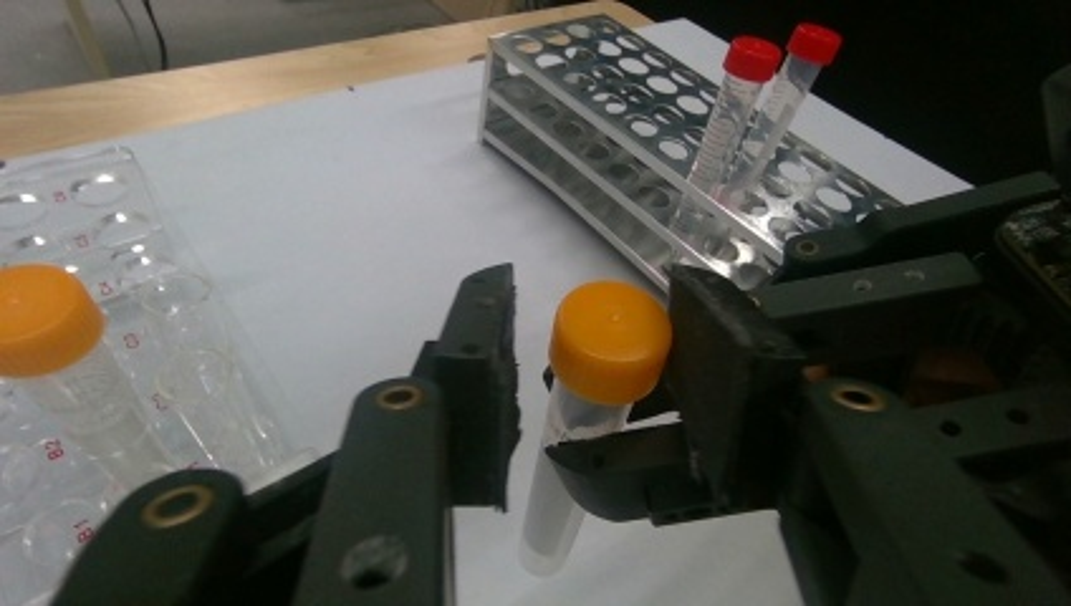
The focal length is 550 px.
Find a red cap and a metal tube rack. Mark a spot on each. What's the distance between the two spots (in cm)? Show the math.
Red cap: pixel (753, 59), depth ≈ 22.1 cm
Metal tube rack: pixel (597, 104), depth ≈ 29.6 cm
Offset across the image ≈ 5.6 cm
Depth offset = 29.6 - 22.1 = 7.5 cm
Total distance = √(offset across the image² + depth offset²) = √(5.6² + 7.5²) = 9.4 cm
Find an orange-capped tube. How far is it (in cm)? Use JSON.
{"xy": [612, 321], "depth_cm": 9.7}
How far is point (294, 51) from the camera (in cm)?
44.7
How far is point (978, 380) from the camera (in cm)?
11.0
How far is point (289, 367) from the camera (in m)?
0.240
